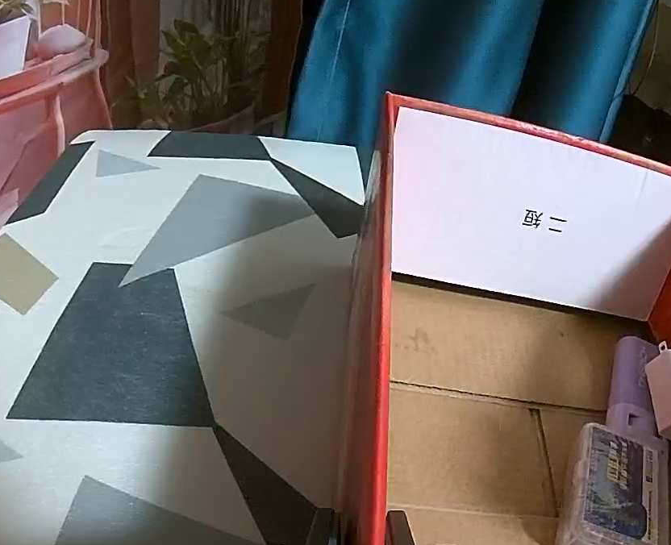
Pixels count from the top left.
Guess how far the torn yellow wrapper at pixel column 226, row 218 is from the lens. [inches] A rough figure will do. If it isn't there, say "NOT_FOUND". NOT_FOUND
camera to the patterned table at pixel column 63, row 354 distance pls
[inches] A rough figure will do. If it isn't there, say "NOT_FOUND". 13 in
Does this frame include the lilac tube? yes
